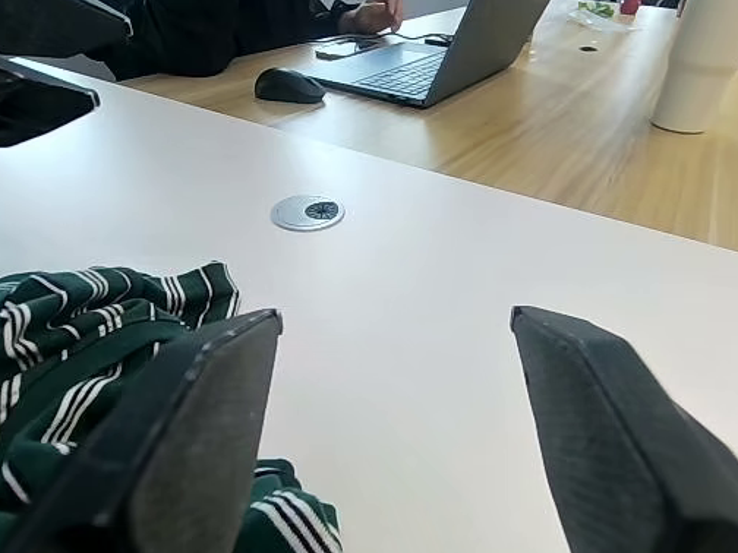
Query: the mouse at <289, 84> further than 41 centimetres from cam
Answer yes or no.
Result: yes
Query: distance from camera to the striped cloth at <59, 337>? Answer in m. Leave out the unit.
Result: 0.216
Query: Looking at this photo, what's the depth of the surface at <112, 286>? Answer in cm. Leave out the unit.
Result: 24.4
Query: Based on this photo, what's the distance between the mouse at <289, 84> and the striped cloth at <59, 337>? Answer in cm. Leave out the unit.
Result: 51.7
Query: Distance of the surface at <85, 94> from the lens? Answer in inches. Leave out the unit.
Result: 7.3
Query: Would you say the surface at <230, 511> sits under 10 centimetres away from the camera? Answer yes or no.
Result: yes
